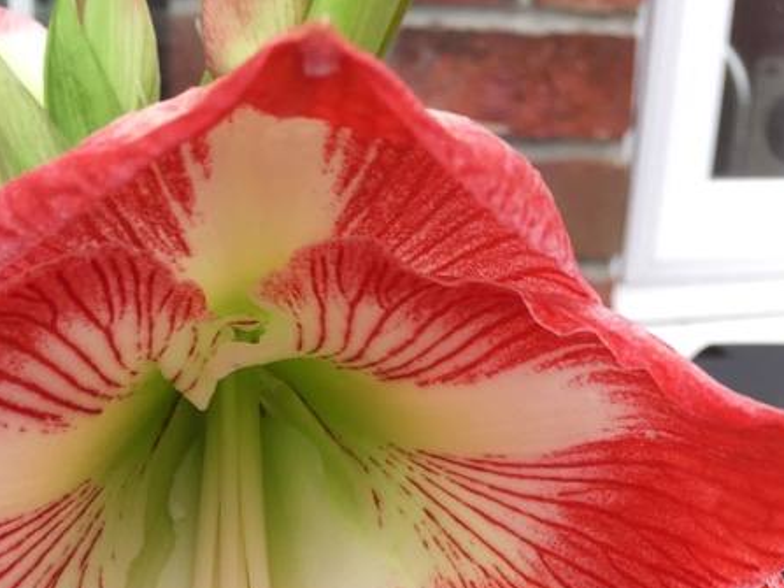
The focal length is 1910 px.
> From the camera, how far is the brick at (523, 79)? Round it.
Around 105 cm.
